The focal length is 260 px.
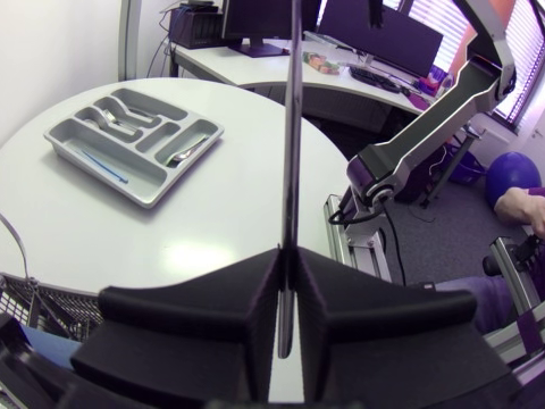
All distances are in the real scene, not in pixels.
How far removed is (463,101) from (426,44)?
156.7cm

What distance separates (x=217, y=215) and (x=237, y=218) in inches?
1.42

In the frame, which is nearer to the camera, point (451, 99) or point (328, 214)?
point (451, 99)

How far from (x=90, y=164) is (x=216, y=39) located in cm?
109.6

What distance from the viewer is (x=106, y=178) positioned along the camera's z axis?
0.380 metres

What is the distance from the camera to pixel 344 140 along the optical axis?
2.118 m

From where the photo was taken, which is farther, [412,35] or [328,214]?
[412,35]

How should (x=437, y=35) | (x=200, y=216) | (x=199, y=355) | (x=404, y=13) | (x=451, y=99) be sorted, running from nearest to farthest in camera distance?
(x=199, y=355) → (x=451, y=99) → (x=200, y=216) → (x=437, y=35) → (x=404, y=13)

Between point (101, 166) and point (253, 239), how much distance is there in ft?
1.157

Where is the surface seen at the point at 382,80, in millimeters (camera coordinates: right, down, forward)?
(683, -773, 1371)

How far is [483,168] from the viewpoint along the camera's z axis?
2094 millimetres

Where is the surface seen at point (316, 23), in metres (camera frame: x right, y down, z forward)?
(0.253, -1.092, 1.262)

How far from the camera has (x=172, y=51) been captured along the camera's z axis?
1103 mm

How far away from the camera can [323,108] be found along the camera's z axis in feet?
7.313

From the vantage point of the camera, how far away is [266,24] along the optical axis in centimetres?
106.9

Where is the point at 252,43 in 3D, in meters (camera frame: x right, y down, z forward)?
(-0.122, -0.890, 1.232)

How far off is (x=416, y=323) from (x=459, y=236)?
2129 millimetres

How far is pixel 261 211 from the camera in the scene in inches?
18.41

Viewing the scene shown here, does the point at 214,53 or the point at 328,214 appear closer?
the point at 328,214

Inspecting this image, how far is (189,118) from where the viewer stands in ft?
1.819

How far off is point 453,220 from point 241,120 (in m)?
1.919

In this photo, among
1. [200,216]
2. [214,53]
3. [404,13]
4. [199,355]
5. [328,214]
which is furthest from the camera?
[404,13]

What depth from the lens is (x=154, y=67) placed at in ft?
4.051
